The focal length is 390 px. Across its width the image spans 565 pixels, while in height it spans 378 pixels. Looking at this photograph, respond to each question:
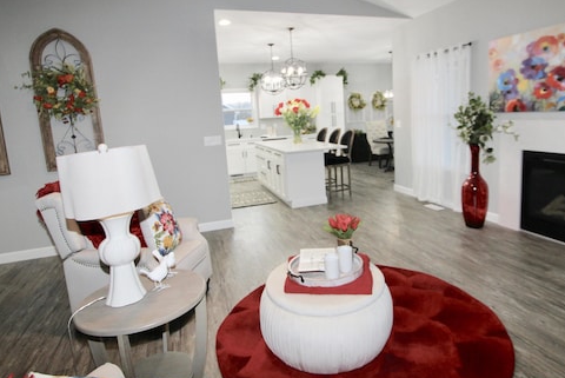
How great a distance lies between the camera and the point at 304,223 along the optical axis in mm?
5170

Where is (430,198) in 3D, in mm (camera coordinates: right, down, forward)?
(2219, 141, 5746)

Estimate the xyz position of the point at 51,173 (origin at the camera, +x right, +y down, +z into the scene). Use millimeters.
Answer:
(-2638, -175, 4598)

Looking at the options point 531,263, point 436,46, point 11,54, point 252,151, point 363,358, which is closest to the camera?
point 363,358

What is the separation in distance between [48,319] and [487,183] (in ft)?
15.5

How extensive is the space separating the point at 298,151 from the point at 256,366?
384 centimetres

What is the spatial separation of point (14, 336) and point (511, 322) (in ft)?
11.4

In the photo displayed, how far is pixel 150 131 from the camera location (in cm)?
481

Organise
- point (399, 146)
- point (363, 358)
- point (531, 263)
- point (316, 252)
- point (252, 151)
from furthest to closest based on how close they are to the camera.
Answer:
point (252, 151) > point (399, 146) > point (531, 263) > point (316, 252) > point (363, 358)

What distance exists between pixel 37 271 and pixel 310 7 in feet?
14.8

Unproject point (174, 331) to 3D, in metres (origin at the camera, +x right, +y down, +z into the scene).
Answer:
(-0.75, 1.00, 2.77)

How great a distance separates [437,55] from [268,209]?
10.7 feet

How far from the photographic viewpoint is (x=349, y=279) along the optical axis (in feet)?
7.27

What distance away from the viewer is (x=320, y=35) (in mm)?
6769

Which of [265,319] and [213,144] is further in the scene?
[213,144]

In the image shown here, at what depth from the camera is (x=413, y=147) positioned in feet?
19.7

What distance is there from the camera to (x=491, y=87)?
441 cm

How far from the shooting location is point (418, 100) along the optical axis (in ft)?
18.8

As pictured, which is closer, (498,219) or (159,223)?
(159,223)

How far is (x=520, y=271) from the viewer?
3.27 m

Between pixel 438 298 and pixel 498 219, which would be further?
pixel 498 219

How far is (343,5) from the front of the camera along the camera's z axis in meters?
5.30

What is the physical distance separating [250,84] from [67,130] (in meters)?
5.96
